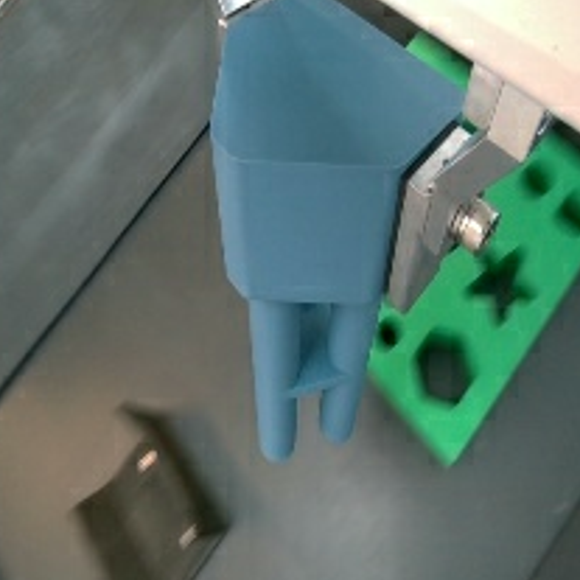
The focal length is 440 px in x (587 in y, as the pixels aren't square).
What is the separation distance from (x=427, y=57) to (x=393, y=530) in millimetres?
352

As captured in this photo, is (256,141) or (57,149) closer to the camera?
(256,141)

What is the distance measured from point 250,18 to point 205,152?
1.386 feet

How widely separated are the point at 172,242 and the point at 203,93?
144mm

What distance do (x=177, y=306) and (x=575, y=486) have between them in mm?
418

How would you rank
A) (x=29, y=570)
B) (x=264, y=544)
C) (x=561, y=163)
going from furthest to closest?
(x=29, y=570), (x=264, y=544), (x=561, y=163)

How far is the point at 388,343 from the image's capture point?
0.41 metres

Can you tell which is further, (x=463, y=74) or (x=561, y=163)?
(x=463, y=74)

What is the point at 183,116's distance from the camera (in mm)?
540

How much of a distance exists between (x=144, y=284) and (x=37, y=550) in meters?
0.24

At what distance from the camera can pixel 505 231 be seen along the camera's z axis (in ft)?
1.25

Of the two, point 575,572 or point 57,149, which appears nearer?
point 575,572

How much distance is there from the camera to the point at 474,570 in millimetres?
373

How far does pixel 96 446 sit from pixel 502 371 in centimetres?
42.4

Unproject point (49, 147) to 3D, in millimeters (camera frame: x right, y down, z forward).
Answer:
(-275, -123, 506)

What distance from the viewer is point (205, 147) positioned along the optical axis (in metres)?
0.55

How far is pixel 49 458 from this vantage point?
50.7 centimetres

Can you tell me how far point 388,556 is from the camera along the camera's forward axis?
39.4 cm

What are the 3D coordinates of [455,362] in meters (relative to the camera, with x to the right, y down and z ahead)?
(0.158, 0.052, 0.410)

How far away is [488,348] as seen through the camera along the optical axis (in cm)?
36.4

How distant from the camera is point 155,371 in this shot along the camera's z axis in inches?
19.58

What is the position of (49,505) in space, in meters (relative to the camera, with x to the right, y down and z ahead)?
(-0.267, 0.180, 0.494)

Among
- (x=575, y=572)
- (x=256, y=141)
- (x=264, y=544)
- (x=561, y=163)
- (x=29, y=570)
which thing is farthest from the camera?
(x=29, y=570)
